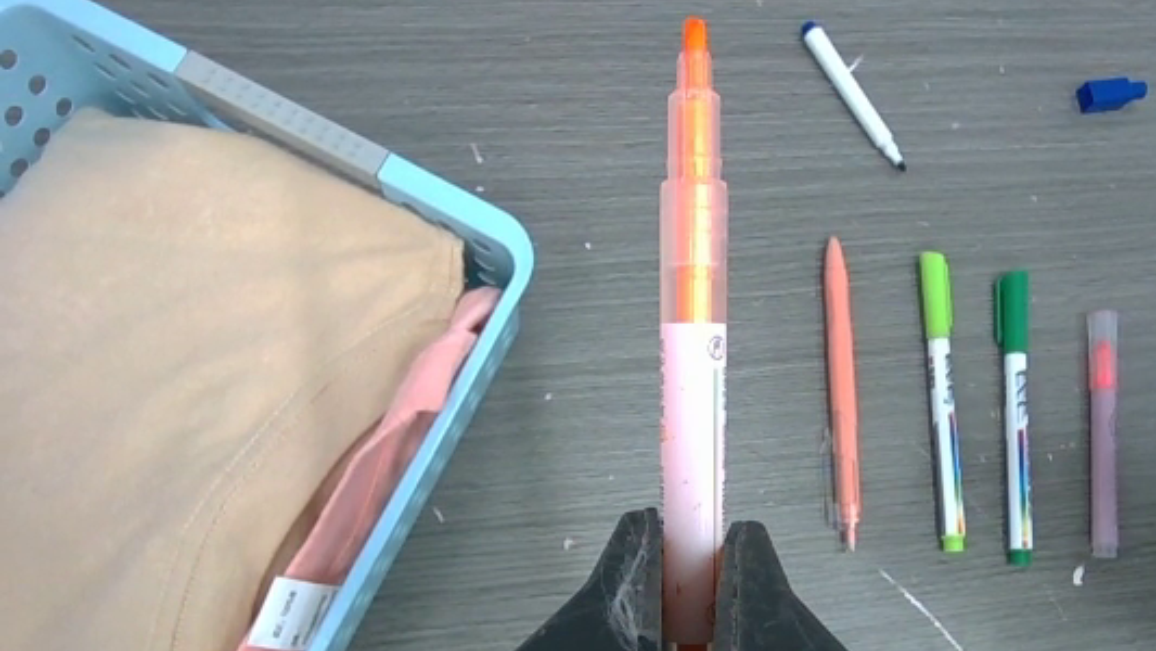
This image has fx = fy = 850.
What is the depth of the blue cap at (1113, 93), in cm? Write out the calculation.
Real size ≈ 3.4 cm
Edges: (1079, 99), (1145, 88)
Size in the image = √((1145 − 1079)² + (99 − 88)²) = 67 px
Depth = focal length × real size ÷ size in the image = 850 × 3.4 ÷ 67 = 43.1 cm
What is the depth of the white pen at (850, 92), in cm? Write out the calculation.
Real size ≈ 8.7 cm
Edges: (804, 23), (902, 169)
Size in the image = √((902 − 804)² + (169 − 23)²) = 176 px
Depth = focal length × real size ÷ size in the image = 850 × 8.7 ÷ 176 = 42.0 cm
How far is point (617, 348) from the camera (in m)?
0.39
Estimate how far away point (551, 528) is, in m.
0.37
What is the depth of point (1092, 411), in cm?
40.8
